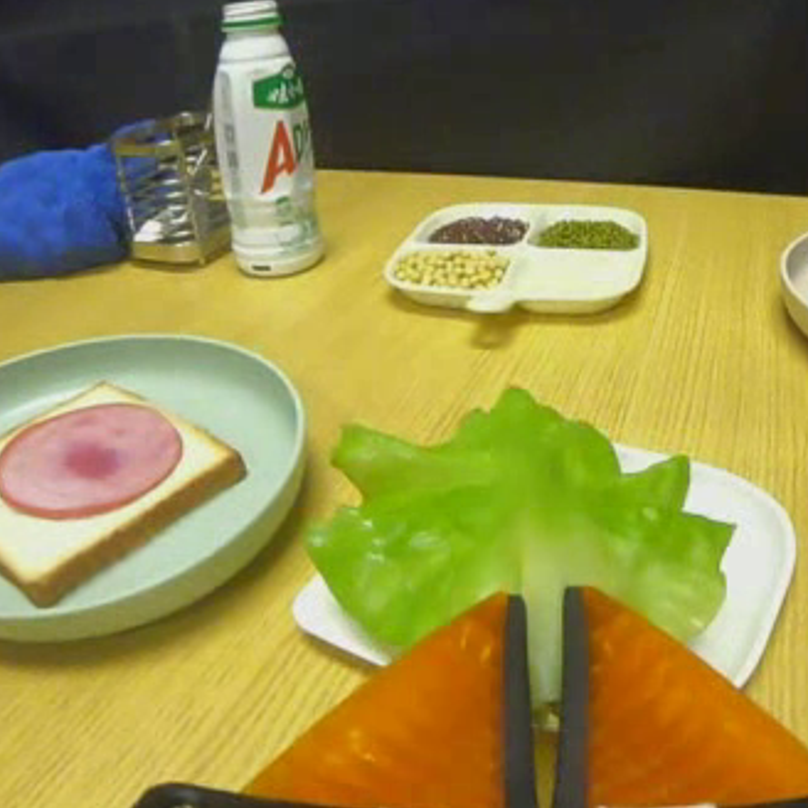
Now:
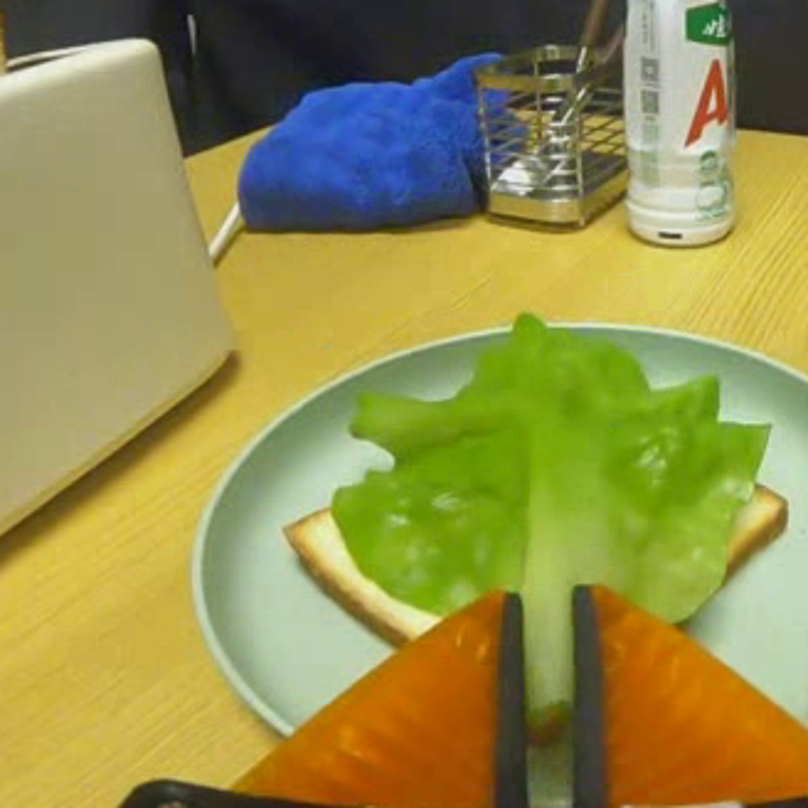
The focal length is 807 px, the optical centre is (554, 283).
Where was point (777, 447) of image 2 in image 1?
[264, 426]
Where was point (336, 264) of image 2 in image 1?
[11, 306]
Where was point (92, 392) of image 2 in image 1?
out of view
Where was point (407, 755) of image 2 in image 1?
on the gripper
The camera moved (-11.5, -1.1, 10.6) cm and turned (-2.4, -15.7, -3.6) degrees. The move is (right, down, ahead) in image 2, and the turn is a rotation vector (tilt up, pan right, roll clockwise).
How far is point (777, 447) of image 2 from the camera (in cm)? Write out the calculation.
In image 1: (264, 426)
Lens distortion: too large to triangulate
Estimated depth ≈ 26.8 cm
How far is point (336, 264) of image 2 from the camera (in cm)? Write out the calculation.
In image 1: (11, 306)
Lens distortion: too large to triangulate
Estimated depth ≈ 47.0 cm
